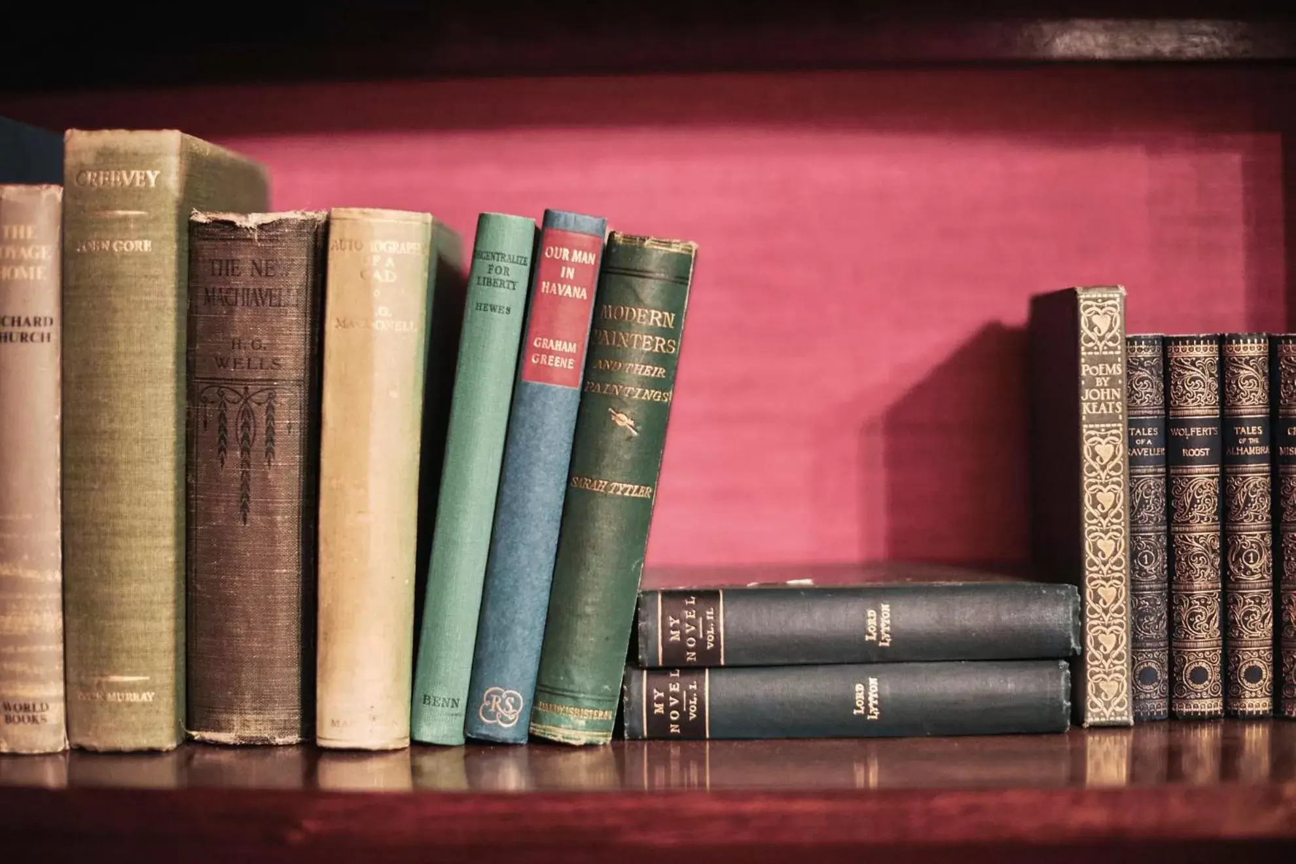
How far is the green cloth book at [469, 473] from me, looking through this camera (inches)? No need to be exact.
25
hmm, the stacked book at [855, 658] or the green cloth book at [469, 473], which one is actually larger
green cloth book
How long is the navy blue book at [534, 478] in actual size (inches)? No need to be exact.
8
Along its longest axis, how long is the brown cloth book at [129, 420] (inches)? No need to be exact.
9
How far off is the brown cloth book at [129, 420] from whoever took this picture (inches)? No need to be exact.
24
